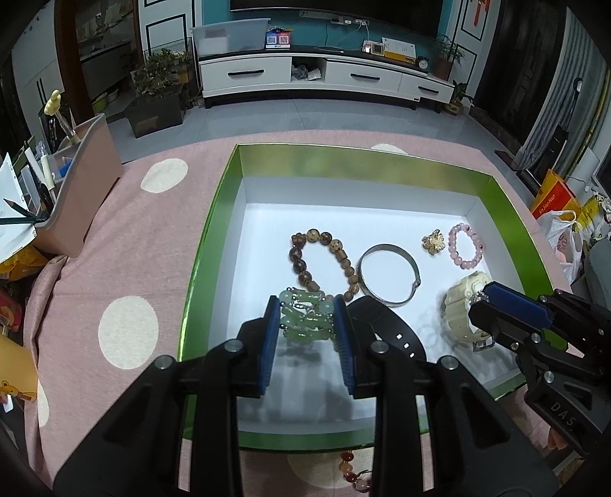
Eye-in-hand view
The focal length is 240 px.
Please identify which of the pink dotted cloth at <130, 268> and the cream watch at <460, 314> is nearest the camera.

Pretty sure it's the cream watch.

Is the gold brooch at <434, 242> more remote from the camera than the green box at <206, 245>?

yes

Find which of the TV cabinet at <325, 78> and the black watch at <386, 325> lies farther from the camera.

The TV cabinet, it's more distant.

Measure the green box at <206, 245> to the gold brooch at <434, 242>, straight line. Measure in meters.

That's roughly 0.202 m.

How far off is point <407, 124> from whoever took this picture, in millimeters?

1423 mm from the camera.

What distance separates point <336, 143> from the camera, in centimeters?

About 31.8 cm.

